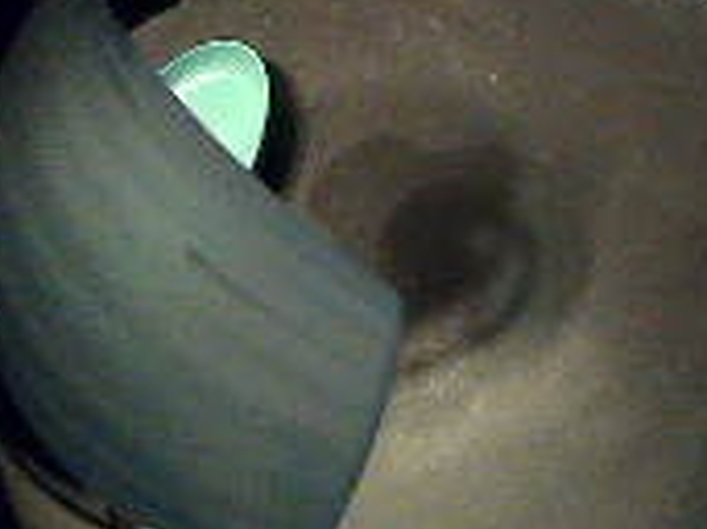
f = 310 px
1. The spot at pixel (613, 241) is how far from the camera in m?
Its depth is about 0.209 m.
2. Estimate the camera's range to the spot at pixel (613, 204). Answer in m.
Its depth is about 0.213 m.
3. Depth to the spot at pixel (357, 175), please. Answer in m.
The depth is 0.282 m.
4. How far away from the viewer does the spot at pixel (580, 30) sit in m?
Approximately 0.245 m.
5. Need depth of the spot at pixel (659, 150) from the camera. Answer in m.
Roughly 0.204 m from the viewpoint.
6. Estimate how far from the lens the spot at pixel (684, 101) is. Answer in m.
I'd say 0.198 m.
